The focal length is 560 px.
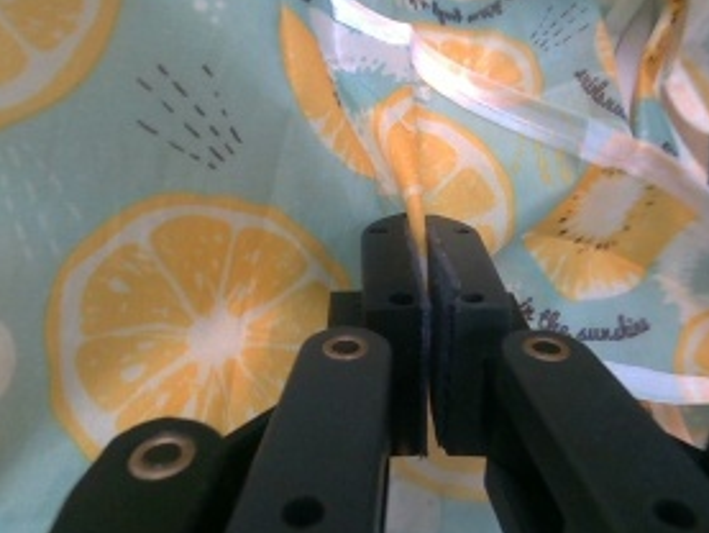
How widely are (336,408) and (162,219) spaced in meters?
0.08

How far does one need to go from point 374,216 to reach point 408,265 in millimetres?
43

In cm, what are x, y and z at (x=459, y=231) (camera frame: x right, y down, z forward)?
(2.1, -0.7, 11.0)

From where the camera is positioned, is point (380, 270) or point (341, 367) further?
point (380, 270)

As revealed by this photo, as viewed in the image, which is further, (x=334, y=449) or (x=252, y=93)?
(x=252, y=93)

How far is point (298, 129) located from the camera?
0.441 ft

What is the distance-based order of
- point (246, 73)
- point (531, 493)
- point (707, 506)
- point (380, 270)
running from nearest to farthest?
point (707, 506) < point (531, 493) < point (380, 270) < point (246, 73)

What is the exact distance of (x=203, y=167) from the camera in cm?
12.9

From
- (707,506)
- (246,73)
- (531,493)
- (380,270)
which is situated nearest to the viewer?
(707,506)

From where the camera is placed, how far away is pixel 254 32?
128 millimetres

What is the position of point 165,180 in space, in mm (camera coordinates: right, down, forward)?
(-42, -19, 126)

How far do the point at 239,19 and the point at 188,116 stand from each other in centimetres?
2.5

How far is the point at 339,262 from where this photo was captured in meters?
0.14

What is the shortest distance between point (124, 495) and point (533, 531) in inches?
1.90

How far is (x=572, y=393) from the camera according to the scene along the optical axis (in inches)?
2.59

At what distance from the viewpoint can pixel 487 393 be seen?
0.08 metres

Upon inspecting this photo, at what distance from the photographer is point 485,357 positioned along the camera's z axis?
8.2 cm

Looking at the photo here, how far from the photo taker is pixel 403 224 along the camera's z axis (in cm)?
11.9

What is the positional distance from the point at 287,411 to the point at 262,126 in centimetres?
8.5

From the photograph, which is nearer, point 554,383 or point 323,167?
point 554,383

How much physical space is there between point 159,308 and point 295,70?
0.06 metres

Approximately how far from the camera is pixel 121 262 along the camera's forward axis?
12.0 centimetres

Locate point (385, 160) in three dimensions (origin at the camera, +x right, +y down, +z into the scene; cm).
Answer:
(0.8, -2.7, 14.0)
